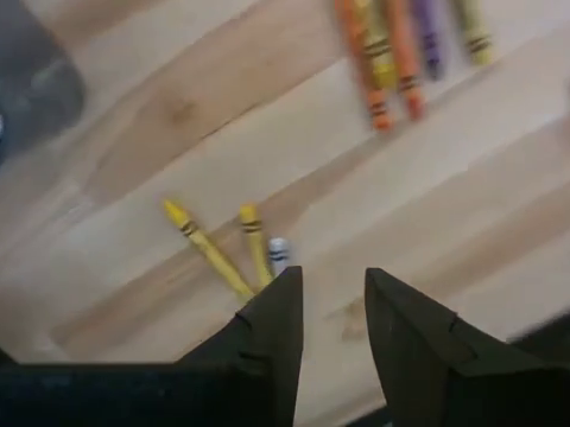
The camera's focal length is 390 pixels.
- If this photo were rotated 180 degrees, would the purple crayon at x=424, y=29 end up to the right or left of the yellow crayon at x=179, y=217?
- Left
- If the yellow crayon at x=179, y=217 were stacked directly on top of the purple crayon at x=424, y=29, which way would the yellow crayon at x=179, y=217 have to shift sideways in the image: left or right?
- Right
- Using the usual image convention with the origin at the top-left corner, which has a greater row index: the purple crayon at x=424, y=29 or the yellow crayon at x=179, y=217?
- The yellow crayon
